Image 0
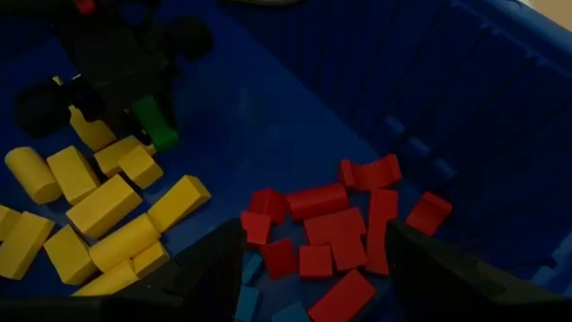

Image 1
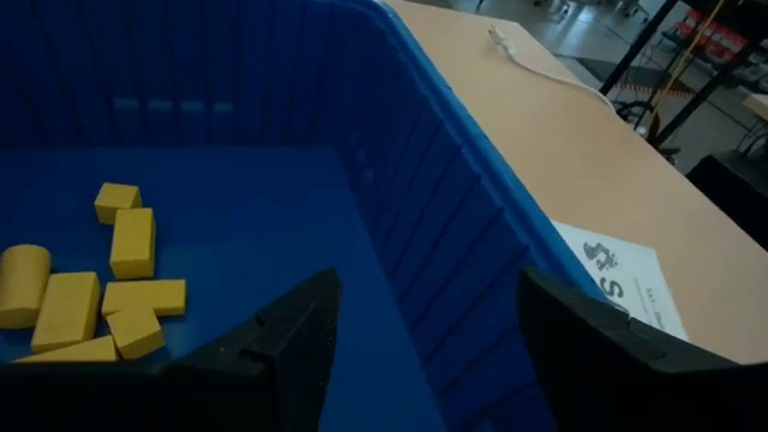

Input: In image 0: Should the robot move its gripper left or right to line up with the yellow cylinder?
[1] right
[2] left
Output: 2
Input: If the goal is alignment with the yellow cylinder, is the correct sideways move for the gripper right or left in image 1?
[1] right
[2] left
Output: 2
